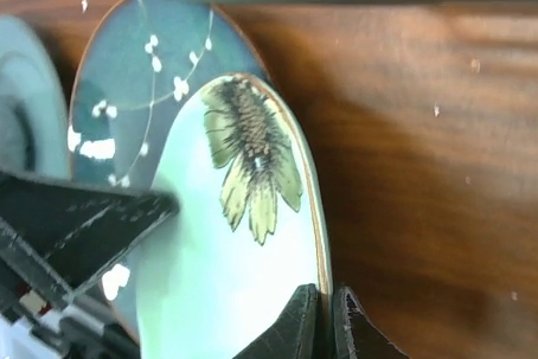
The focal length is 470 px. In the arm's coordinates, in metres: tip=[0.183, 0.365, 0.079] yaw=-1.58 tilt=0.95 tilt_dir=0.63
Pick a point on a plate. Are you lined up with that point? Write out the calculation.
Plate: at (11, 64)
Spot straight below the gripper: (426, 262)
Offset right in the picture ≈ -0.393 m
Offset up in the picture ≈ 0.128 m
Picture right, in the arm's axes = (cos(yaw), sin(yaw)) = (cos(-1.58), sin(-1.58)) = (-0.009, -1.000)
Picture up, in the arm's axes = (-sin(yaw), cos(yaw)) = (1.000, -0.009)
Move = offset right × picture right + offset up × picture up = -0.393 × (-0.009, -1.000) + 0.128 × (1.000, -0.009) = (0.132, 0.392) m
Goal = tip + move = (0.183, 0.365) + (0.132, 0.392) = (0.315, 0.757) m
Distance to move = √(0.132² + 0.392²) = 0.414 m
Lined up (within 0.02 m)? 0.414 ≥ 0.02, so no
